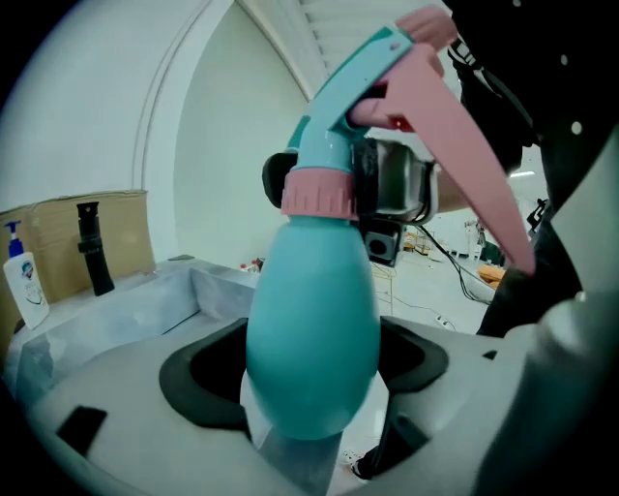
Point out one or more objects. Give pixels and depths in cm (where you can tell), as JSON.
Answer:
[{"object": "pink collar", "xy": [316, 193], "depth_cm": 5.5}, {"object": "pink trigger", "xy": [465, 156]}, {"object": "teal spray bottle", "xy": [312, 329], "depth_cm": 4.8}]

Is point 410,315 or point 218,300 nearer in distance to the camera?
point 218,300

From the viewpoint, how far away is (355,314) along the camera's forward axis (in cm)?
5.3

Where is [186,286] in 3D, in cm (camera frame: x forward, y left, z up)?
(28.8, 30.5, -9.8)

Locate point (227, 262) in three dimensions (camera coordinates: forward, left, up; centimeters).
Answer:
(85.8, 52.9, -10.1)

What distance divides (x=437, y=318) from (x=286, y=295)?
1.964m

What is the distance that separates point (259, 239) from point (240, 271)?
924 millimetres

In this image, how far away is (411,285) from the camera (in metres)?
1.876

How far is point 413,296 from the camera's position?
1597 millimetres

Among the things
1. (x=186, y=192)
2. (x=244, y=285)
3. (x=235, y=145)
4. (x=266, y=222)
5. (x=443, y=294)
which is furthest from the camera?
(x=443, y=294)

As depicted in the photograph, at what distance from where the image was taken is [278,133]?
1179mm

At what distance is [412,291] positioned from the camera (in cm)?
172.5

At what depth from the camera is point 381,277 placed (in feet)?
6.557

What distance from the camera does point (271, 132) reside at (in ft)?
3.530

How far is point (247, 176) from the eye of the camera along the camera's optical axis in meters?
0.927

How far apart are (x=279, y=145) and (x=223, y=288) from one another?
57.24 inches

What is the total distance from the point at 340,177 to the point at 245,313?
0.303m

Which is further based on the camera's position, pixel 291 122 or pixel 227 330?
pixel 291 122
